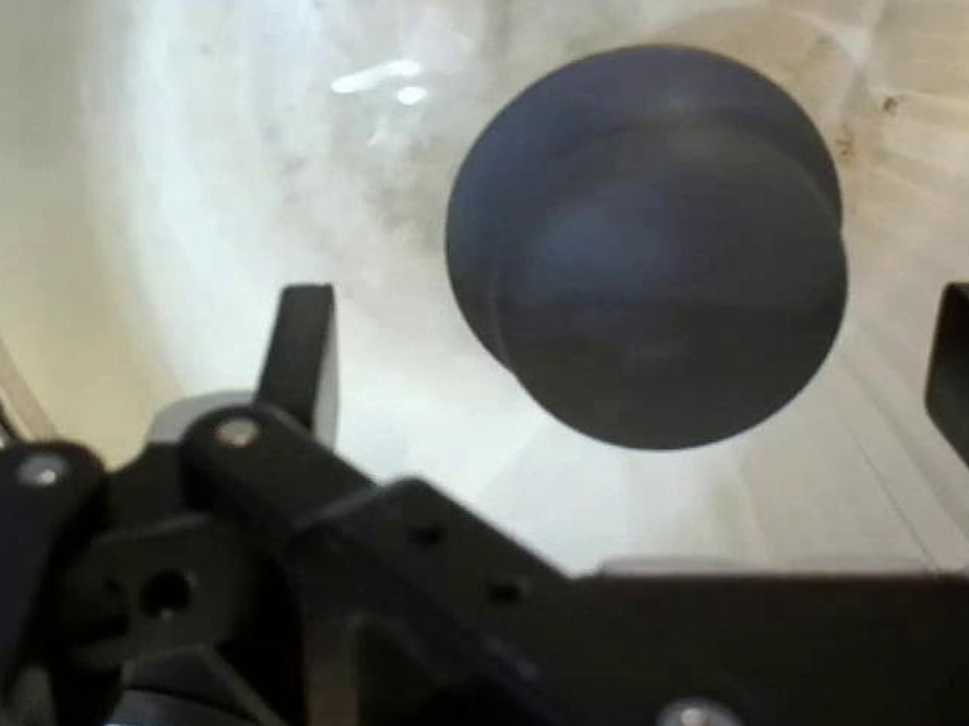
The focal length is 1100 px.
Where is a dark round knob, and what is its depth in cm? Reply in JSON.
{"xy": [667, 280], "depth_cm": 16.1}
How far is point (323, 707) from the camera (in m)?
0.099
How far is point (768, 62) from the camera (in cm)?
27.6
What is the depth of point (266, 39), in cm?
26.9
